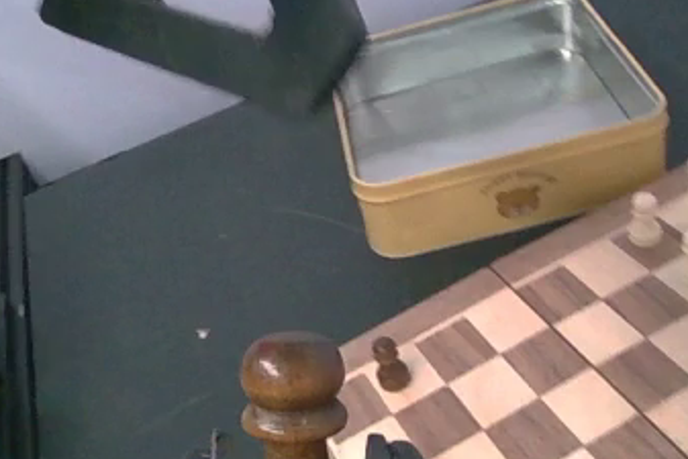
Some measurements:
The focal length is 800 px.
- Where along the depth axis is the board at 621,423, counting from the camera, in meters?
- It's 0.335 meters away.
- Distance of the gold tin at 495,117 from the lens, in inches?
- The camera is 22.5 inches from the gold tin at 495,117.
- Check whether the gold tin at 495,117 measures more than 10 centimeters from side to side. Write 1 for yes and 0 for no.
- 1
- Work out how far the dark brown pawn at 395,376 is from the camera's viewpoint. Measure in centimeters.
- Maybe 38.1 centimeters.
